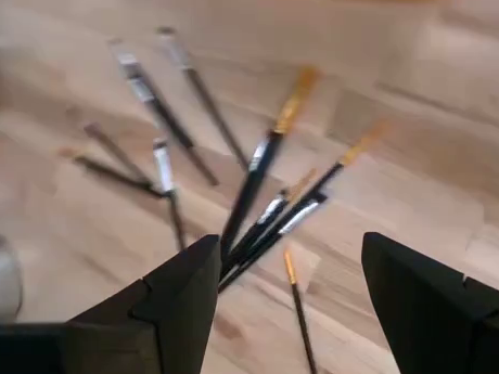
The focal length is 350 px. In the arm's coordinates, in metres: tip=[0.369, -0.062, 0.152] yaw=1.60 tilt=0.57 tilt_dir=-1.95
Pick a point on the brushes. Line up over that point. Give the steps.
Brushes: at (246, 190)
Going straight down, the gripper lands at: (396, 183)
Error right in the picture ~ -0.117 m
Error up in the picture ~ -0.012 m
Picture right, in the arm's axes = (cos(yaw), sin(yaw)) = (cos(1.60), sin(1.60)) = (-0.029, 1.000)
Picture up, in the arm's axes = (-sin(yaw), cos(yaw)) = (-1.000, -0.029)
Move = error right * picture right + error up * picture up = -0.117 * (-0.029, 1.000) + (-0.012) * (-1.000, -0.029) = (0.015, -0.117) m
Target = tip + move = (0.369, -0.062) + (0.015, -0.117) = (0.384, -0.179) m
Distance to move = sqrt(0.015**2 + (-0.117)**2) = 0.118 m
Lined up before the move (within 0.02 m)? 0.118 >= 0.02, so no
